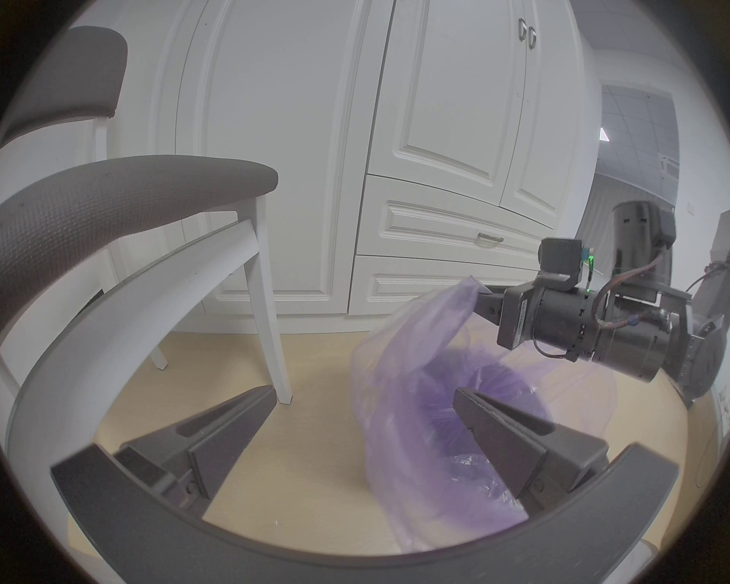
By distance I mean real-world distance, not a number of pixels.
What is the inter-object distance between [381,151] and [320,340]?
51.0cm

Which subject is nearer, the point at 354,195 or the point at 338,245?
the point at 354,195

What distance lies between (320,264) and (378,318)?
0.26 meters

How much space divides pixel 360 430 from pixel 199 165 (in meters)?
0.47

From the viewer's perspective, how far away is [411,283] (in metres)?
0.55

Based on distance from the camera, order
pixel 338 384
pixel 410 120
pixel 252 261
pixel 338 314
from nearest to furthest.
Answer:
pixel 252 261
pixel 410 120
pixel 338 384
pixel 338 314

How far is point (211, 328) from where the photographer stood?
0.49 m

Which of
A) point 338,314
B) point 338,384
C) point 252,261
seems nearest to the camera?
point 252,261

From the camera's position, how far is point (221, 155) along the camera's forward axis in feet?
0.92

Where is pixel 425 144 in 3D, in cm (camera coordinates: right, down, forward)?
(13.3, -32.0, 35.3)

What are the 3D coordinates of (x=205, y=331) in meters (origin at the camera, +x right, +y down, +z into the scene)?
(-0.478, 0.116, 0.491)

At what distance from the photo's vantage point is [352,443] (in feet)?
1.10

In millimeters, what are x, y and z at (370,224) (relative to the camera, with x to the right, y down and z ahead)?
(15, -154, 431)

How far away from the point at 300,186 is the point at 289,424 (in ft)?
1.60

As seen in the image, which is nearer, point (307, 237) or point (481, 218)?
point (307, 237)

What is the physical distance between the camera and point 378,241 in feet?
1.50

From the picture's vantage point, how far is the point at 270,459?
0.28 m

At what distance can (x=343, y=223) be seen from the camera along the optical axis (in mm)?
418

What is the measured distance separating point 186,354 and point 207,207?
56.8cm

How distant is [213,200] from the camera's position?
0.291 ft

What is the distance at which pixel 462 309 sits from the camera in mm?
178

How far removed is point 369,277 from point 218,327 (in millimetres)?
465
